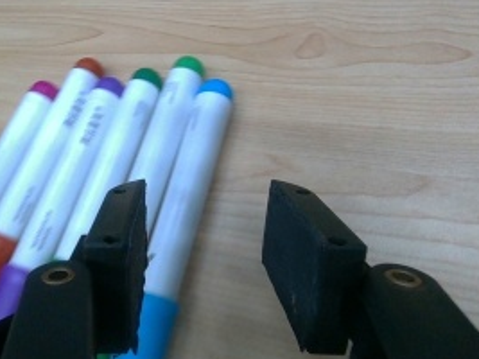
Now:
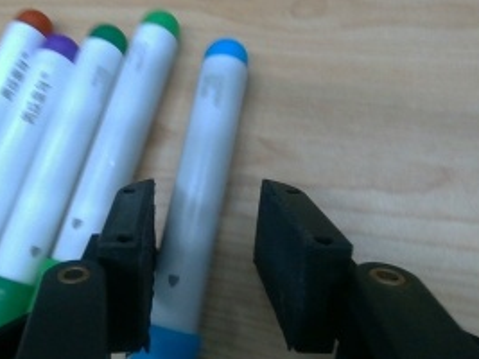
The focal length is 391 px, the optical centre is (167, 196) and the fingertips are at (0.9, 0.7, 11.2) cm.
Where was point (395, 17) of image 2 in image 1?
[382, 55]
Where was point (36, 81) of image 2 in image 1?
[91, 113]
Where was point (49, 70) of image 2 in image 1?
[101, 104]
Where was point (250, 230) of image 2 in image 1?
[258, 232]
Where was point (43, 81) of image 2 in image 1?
[97, 113]
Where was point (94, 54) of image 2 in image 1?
[136, 91]
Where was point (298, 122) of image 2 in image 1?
[300, 142]
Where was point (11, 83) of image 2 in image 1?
[72, 115]
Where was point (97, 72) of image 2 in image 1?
[138, 105]
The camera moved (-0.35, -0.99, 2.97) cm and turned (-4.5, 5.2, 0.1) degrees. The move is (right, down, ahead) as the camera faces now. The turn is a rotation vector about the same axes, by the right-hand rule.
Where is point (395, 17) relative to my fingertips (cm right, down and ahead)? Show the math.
Same point in image 1: (382, 55)
Lens distortion: small
Without the rotation = (382, 55) rotated by (4.5, -5.2, -0.1) degrees = (343, 26)
Shift in x = 343 - 395 = -52 px
Pixels from centre = 343 - 167 = 176 px
Depth = (focal length · move right - pixels from centre · move ahead) / shift = (391 · (-0.35) - 176 · 2.97) / (-52) = (-136.85 - 522.72) / (-52) = -659.57 / (-52) = 12.7 cm
Right of the camera = (x - centre x) · depth / focal length = (395 - 167) · 12.7 / 391 = 7.4 cm
Down from the camera = (y - centre y) · depth / focal length = (17 - 196) · 12.7 / 391 = -5.8 cm
Offset = (right, down, depth) - fingertips = (7.4, -5.8, 12.7) - (0.9, 0.7, 11.2) = (6.5, -6.5, 1.5) cm
Between the fingers? no
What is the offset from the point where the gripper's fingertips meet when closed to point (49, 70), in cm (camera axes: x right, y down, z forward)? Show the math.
Same point in image 1: (101, 104)
Lens distortion: small
Without the rotation = (101, 104) rotated by (4.5, -5.2, -0.1) degrees = (62, 69)
Shift in x = 62 - 49 = 13 px
Pixels from centre = 62 - 167 = -105 px
Depth = (focal length · move right - pixels from centre · move ahead) / shift = (391 · (-0.35) - (-105) · 2.97) / 13 = (-136.85 - (-311.85)) / 13 = 175 / 13 = 13.5 cm
Right of the camera = (x - centre x) · depth / focal length = (49 - 167) · 13.5 / 391 = -4.1 cm
Down from the camera = (y - centre y) · depth / focal length = (70 - 196) · 13.5 / 391 = -4.4 cm
Offset = (right, down, depth) - fingertips = (-4.1, -4.4, 13.5) - (0.9, 0.7, 11.2) = (-5.0, -5.1, 2.3) cm
Between the fingers? no
